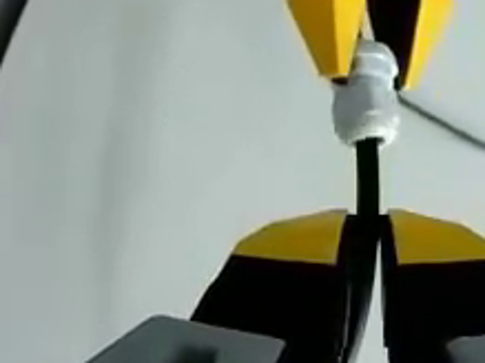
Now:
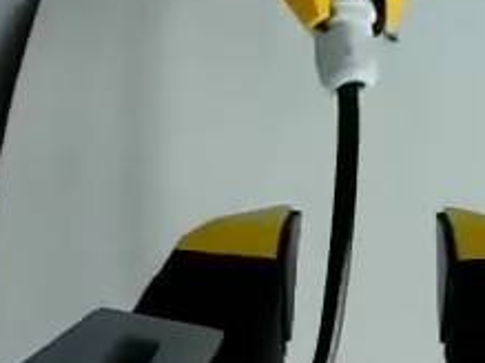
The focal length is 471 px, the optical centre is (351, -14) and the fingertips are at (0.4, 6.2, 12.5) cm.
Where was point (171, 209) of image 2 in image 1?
[152, 197]
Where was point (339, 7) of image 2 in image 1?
[363, 59]
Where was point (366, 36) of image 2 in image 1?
[388, 91]
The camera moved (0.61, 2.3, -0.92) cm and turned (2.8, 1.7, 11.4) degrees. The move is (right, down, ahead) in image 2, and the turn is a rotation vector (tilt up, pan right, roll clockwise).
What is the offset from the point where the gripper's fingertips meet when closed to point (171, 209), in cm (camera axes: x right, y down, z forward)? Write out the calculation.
In image 1: (152, 197)
Lens distortion: too large to triangulate
Depth by eye ~ 23.2 cm
Right of the camera ~ -10.2 cm
Down from the camera ~ 12.7 cm
From the fingertips = (right, down, depth) - fingertips = (-10.2, 12.7, 23.2) - (0.4, 6.2, 12.5) = (-10.6, 6.5, 10.7) cm
Would the fingertips close on that exact spot? no
